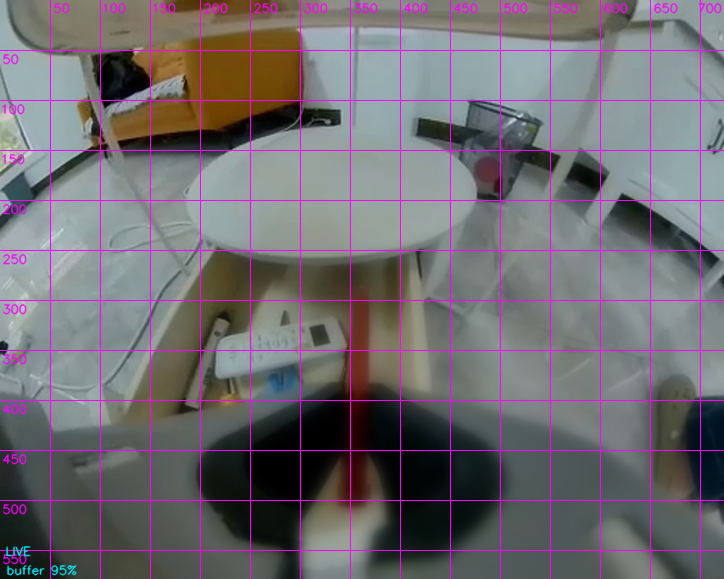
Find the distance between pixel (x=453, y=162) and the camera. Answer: ~35.2 cm.
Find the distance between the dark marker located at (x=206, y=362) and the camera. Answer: ~21.9 cm.
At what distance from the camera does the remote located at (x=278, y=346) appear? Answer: ~22.8 cm.
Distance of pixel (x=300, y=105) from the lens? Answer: ~108.7 cm.
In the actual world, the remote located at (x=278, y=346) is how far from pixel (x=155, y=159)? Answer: ~145.9 cm.
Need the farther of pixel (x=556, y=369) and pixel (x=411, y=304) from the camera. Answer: Pixel (x=556, y=369).
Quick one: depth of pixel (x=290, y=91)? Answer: ~93.5 cm.
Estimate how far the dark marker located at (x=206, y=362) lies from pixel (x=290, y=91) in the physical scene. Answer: ~133.2 cm.
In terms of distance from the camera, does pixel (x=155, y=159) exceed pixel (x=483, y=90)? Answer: Yes.
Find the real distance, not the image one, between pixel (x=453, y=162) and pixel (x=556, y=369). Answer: ~40.1 cm.
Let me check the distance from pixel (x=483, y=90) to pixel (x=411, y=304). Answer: ~118.4 cm.
